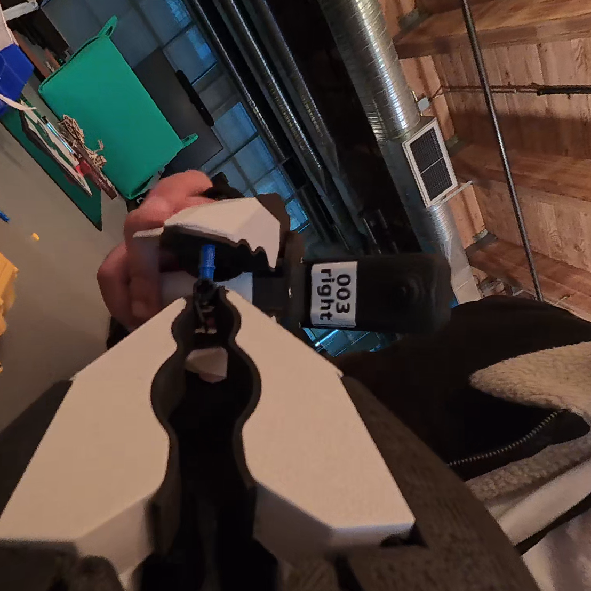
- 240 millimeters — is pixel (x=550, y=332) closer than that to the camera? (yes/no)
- no
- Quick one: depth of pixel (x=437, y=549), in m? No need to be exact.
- Around 0.06 meters.
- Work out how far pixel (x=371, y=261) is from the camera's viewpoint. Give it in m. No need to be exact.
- Approximately 0.26 meters.
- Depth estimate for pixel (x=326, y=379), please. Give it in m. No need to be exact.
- I'd estimate 0.10 meters.
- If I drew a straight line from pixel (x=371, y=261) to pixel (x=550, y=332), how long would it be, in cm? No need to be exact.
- I get 23 centimeters.
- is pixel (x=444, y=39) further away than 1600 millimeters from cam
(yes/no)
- yes
